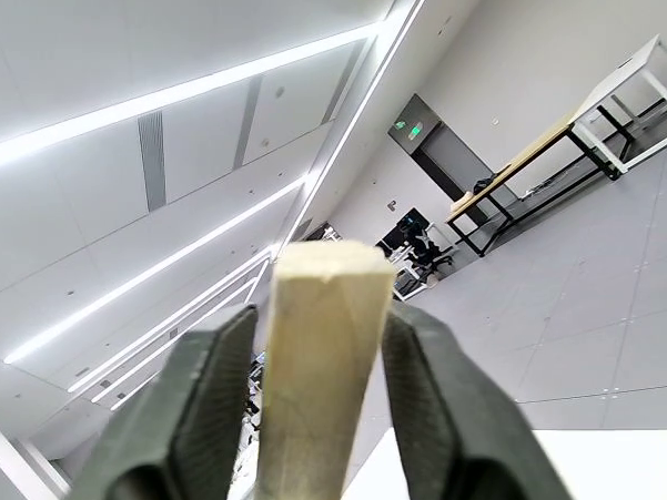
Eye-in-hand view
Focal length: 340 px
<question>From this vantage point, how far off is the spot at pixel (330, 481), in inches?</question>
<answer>The depth of the spot at pixel (330, 481) is 3.4 inches.</answer>
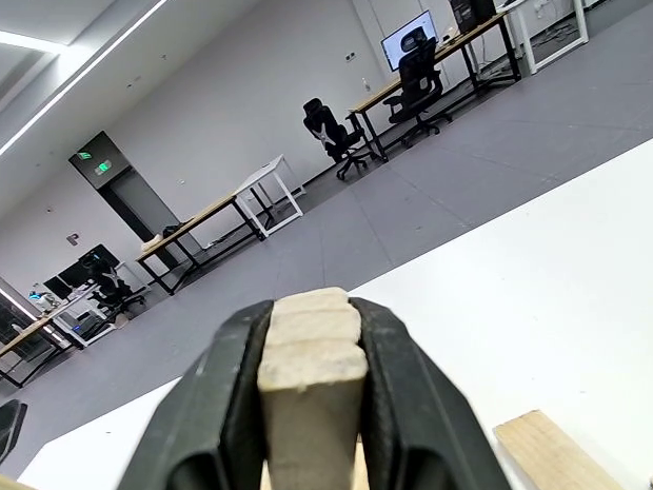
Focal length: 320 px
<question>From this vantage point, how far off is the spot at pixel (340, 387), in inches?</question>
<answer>The depth of the spot at pixel (340, 387) is 2.4 inches.</answer>
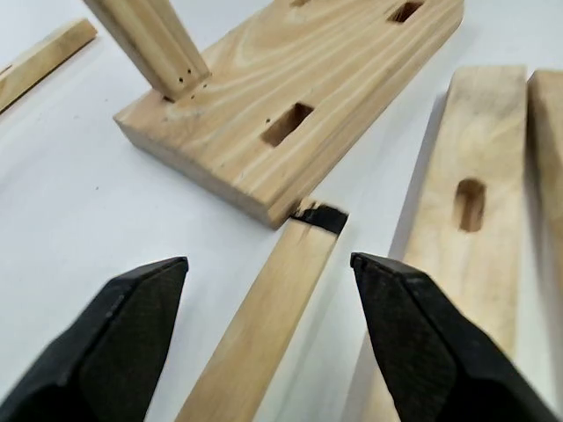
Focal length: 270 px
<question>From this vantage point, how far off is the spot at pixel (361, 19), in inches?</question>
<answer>The depth of the spot at pixel (361, 19) is 7.1 inches.</answer>
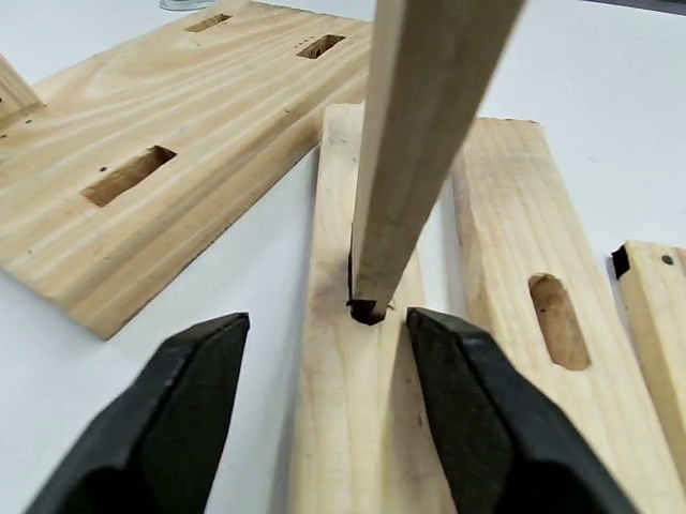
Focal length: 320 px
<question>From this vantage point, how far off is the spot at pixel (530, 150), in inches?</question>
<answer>The depth of the spot at pixel (530, 150) is 5.7 inches.</answer>
